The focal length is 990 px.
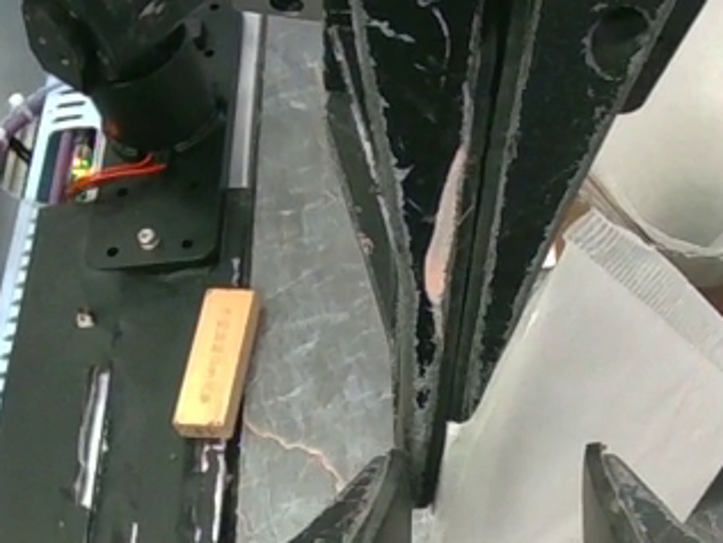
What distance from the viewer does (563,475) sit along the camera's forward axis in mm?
164

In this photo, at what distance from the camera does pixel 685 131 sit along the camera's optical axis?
315 millimetres

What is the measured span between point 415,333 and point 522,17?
0.047 meters

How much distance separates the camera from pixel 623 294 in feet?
0.506

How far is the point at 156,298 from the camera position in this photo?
1.732 feet

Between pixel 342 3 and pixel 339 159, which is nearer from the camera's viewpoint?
pixel 342 3

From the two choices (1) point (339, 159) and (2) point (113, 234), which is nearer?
(1) point (339, 159)

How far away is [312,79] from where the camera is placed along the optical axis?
0.602 meters

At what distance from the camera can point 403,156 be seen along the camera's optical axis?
0.135 meters

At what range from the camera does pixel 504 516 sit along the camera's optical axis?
0.163 m

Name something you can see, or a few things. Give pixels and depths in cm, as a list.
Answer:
- coffee filter (550, 386): 15.5 cm

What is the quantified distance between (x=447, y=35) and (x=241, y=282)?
0.410m

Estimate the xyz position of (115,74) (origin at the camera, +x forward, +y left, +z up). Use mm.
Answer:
(506, 115, 93)

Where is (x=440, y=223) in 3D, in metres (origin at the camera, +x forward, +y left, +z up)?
(0.139, -0.011, 0.007)

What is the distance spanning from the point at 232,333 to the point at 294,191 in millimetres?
101

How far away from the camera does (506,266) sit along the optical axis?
0.459 feet

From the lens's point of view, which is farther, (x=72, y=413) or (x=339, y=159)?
(x=72, y=413)

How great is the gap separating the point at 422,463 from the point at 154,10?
1.246ft
